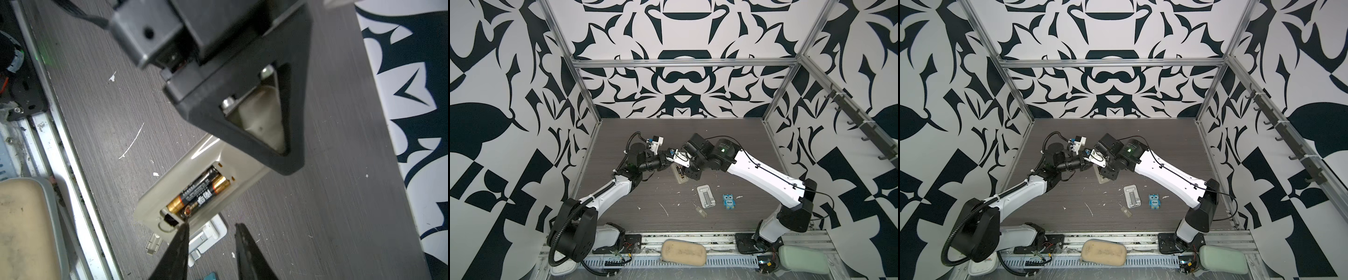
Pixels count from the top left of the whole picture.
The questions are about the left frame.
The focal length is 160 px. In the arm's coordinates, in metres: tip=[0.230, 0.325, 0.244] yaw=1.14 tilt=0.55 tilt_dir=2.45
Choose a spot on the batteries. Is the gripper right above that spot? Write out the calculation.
Batteries: at (199, 190)
Where the gripper would land: (207, 215)
Error right in the picture: about -0.006 m
Error up in the picture: about 0.018 m
Picture right, in the arm's axes = (cos(yaw), sin(yaw)) = (cos(1.14), sin(1.14)) = (0.418, 0.909)
Picture up, in the arm's axes = (-sin(yaw), cos(yaw)) = (-0.909, 0.418)
Move = error right * picture right + error up * picture up = -0.006 * (0.418, 0.909) + 0.018 * (-0.909, 0.418) = (-0.019, 0.002) m
Goal = tip + move = (0.230, 0.325) + (-0.019, 0.002) = (0.211, 0.327) m
Length of the move = sqrt((-0.019)^2 + 0.002^2) = 0.019 m
Lined up (within 0.02 m)? 0.019 < 0.02, so yes
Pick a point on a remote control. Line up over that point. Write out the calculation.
Remote control: at (205, 153)
Where the gripper would land: (207, 215)
Error right in the picture: about -0.003 m
Error up in the picture: about 0.044 m
Picture right, in the arm's axes = (cos(yaw), sin(yaw)) = (cos(1.14), sin(1.14)) = (0.418, 0.909)
Picture up, in the arm's axes = (-sin(yaw), cos(yaw)) = (-0.909, 0.418)
Move = error right * picture right + error up * picture up = -0.003 * (0.418, 0.909) + 0.044 * (-0.909, 0.418) = (-0.041, 0.016) m
Goal = tip + move = (0.230, 0.325) + (-0.041, 0.016) = (0.189, 0.341) m
Length of the move = sqrt((-0.041)^2 + 0.016^2) = 0.044 m
Already lined up (within 0.02 m)? 0.044 >= 0.02, so no
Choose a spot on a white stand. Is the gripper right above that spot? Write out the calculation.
White stand: at (216, 228)
Where the gripper would land: (207, 215)
Error right in the picture: about 0.045 m
Error up in the picture: about -0.102 m
Picture right, in the arm's axes = (cos(yaw), sin(yaw)) = (cos(1.14), sin(1.14)) = (0.418, 0.909)
Picture up, in the arm's axes = (-sin(yaw), cos(yaw)) = (-0.909, 0.418)
Move = error right * picture right + error up * picture up = 0.045 * (0.418, 0.909) + (-0.102) * (-0.909, 0.418) = (0.112, -0.002) m
Goal = tip + move = (0.230, 0.325) + (0.112, -0.002) = (0.342, 0.323) m
Length of the move = sqrt(0.112^2 + (-0.002)^2) = 0.112 m
Lined up (within 0.02 m)? 0.112 >= 0.02, so no
